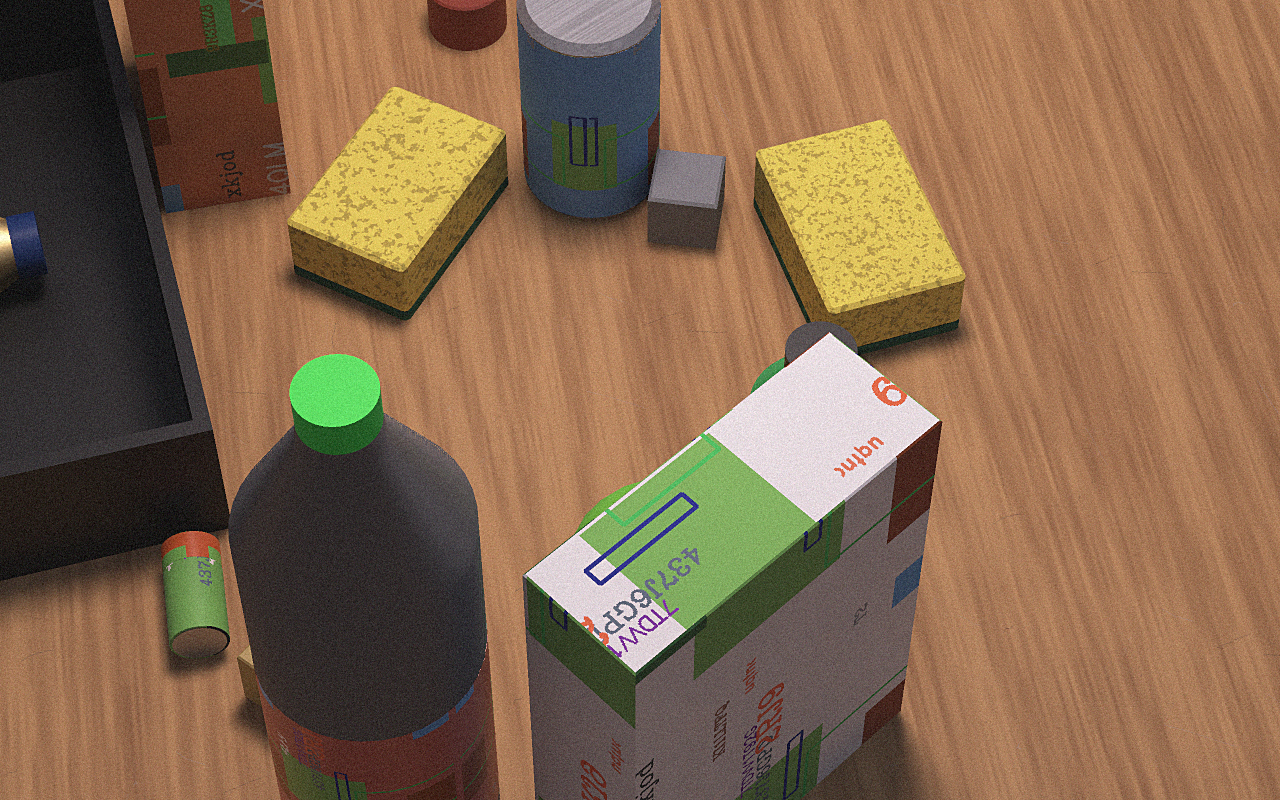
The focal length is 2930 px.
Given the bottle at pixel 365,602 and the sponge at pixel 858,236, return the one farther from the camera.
The sponge.
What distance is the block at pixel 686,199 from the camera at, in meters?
Approximately 1.38 m.
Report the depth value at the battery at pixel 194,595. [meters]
Approximately 1.26 m.
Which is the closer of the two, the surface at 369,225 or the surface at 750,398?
The surface at 750,398.
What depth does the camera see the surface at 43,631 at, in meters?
Approximately 1.28 m.
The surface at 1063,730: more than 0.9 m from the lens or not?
Yes.
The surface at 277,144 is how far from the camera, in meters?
Approximately 1.39 m.
